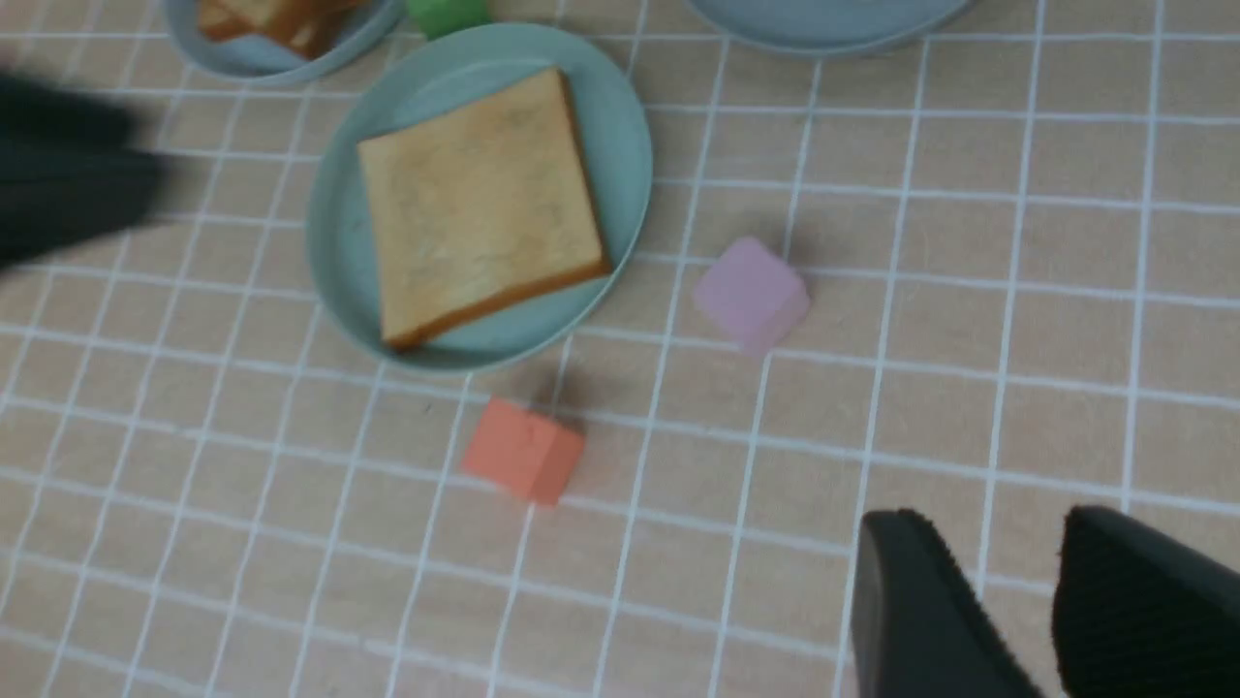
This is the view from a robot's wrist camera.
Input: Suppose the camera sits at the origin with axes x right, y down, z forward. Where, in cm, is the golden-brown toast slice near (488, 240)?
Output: (-7.3, -6.1, 42.9)
